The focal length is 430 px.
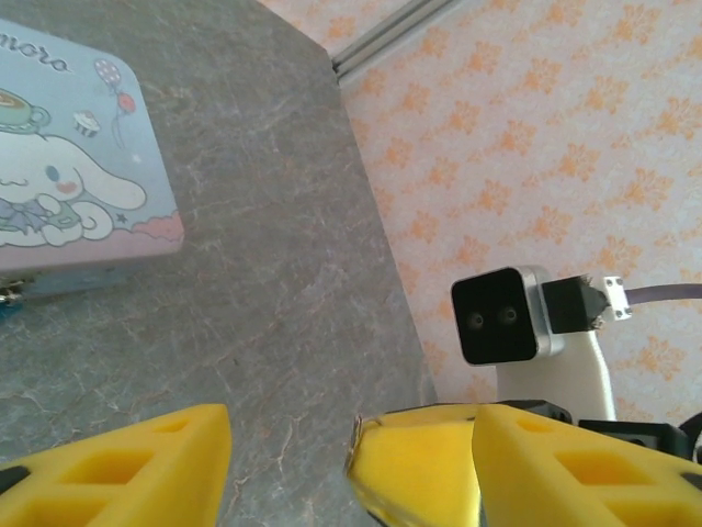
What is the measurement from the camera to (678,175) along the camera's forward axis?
550 millimetres

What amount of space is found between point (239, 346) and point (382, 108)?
56.6cm

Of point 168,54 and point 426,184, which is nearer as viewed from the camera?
point 168,54

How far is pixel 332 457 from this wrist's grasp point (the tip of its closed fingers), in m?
0.351

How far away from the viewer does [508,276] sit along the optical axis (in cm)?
19.1

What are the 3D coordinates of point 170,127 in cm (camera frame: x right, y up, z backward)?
(-15.6, 12.2, -38.3)

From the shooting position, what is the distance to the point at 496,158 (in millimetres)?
672

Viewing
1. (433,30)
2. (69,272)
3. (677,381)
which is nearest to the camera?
(69,272)

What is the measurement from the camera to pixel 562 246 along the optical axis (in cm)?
62.2

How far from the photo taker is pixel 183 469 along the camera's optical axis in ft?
0.230

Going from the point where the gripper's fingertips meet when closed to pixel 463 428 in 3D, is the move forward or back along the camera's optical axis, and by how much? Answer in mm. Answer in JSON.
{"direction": "forward", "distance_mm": 33}

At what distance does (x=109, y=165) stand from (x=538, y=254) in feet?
1.909

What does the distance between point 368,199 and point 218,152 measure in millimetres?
293

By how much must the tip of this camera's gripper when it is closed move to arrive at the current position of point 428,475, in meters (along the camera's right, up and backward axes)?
(0.022, -0.025, -0.028)

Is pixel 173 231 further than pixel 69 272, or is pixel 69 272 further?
pixel 173 231

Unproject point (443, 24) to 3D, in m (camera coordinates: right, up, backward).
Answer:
(0.164, 0.400, -0.715)

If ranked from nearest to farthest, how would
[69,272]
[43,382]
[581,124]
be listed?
[69,272] < [43,382] < [581,124]

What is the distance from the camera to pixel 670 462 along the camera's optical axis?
0.066m

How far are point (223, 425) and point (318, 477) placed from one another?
1.097 feet

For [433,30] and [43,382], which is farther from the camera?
[433,30]

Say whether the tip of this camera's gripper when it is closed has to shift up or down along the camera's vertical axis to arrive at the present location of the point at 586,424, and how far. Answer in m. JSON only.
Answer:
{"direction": "down", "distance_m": 0.028}

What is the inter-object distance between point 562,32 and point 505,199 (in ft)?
0.816

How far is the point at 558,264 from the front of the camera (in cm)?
62.5

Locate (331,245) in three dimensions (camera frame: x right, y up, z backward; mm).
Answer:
(-17, 24, -538)

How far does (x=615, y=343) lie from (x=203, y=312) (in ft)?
1.771

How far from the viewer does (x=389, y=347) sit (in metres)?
0.570

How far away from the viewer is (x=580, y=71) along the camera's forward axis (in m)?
0.607
